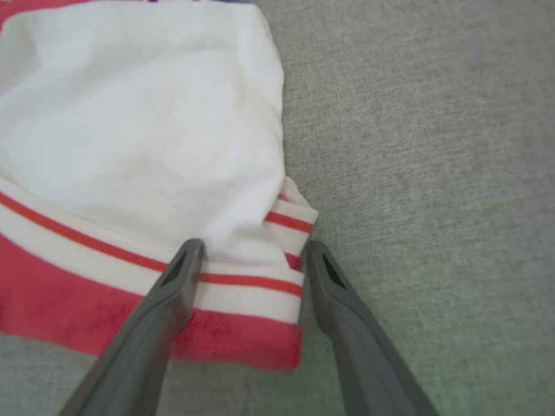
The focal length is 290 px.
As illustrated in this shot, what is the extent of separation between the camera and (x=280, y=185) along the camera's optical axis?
9.4 cm

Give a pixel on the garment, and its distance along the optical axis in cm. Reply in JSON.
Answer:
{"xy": [89, 145], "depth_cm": 10.5}

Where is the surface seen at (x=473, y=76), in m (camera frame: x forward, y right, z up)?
(0.104, 0.069, 0.047)

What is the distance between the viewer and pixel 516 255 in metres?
0.082

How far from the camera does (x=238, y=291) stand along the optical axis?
8.8 centimetres

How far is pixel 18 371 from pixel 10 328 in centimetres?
1.9

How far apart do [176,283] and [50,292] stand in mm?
54

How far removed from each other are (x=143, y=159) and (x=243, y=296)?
61 mm

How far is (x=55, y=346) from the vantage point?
3.86 inches

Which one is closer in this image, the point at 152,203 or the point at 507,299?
the point at 507,299

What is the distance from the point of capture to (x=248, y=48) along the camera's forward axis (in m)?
0.114

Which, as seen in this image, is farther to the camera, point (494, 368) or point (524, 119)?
point (524, 119)

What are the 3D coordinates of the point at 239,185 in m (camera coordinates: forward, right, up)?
(0.096, -0.013, 0.007)

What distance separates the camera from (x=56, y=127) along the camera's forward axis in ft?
0.359

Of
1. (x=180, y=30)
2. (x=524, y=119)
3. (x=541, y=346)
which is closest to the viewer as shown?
(x=541, y=346)

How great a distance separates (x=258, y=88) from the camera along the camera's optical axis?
0.111m

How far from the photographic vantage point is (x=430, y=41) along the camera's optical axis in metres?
0.112

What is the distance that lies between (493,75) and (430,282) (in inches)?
3.06
